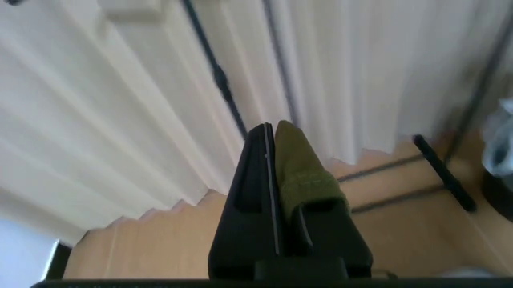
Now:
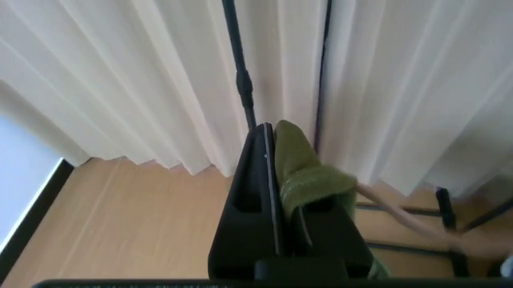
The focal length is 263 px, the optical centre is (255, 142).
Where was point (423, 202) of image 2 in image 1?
[407, 152]
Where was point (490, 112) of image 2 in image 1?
[422, 53]
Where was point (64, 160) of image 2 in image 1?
[60, 242]
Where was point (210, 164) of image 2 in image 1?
[208, 189]
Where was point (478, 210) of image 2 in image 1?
[451, 142]
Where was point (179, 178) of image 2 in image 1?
[182, 216]
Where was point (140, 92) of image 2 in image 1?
[126, 136]
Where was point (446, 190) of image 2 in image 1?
[419, 135]
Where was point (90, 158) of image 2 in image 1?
[87, 232]
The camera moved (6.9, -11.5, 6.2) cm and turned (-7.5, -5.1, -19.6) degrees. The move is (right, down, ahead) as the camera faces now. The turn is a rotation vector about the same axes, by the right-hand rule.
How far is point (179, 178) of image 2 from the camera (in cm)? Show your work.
Same point in image 1: (182, 216)
Lens distortion: small
With the camera's turn undone = (182, 216) rotated by (7.5, 5.1, 19.6) degrees = (194, 156)
Disparity in y = 156 − 178 = -22 px
Pixels from centre = 156 − 142 = 14 px
Depth = (focal length × move down − pixels from centre × move ahead) ÷ disparity = (263 × (-11.5) − 14 × 6.2) ÷ (-22) = (-3024.5 − 86.8) ÷ (-22) = -3111.3 ÷ (-22) = 141.4 cm
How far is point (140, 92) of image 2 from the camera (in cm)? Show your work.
Same point in image 1: (126, 136)
Lens distortion: small
With the camera's turn undone = (126, 136) rotated by (7.5, 5.1, 19.6) degrees = (166, 64)
Disparity in y = 64 − 92 = -28 px
Pixels from centre = 64 − 142 = -78 px
Depth = (focal length × move down − pixels from centre × move ahead) ÷ disparity = (263 × (-11.5) − (-78) × 6.2) ÷ (-28) = (-3024.5 − (-483.6)) ÷ (-28) = -2540.9 ÷ (-28) = 90.7 cm
